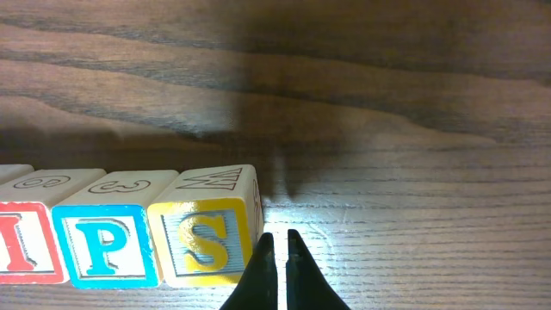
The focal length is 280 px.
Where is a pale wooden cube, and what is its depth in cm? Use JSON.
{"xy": [31, 258], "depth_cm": 8.9}
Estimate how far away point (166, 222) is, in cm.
8.2
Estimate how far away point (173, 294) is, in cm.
12.7
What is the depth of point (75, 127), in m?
0.107
